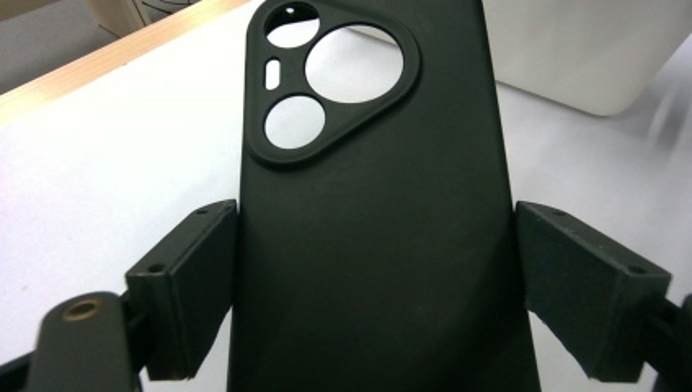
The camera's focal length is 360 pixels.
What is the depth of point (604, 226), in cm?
21.4
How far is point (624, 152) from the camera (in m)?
0.252
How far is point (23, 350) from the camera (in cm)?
17.7
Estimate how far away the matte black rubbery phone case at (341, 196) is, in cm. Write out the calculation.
True size ≈ 6.7 cm
Edges: (240, 196), (510, 196)
Size in pixels = 510 - 240 = 270 px
Distance = focal length · true size / size in pixels = 360 · 6.7 / 270 = 8.9 cm
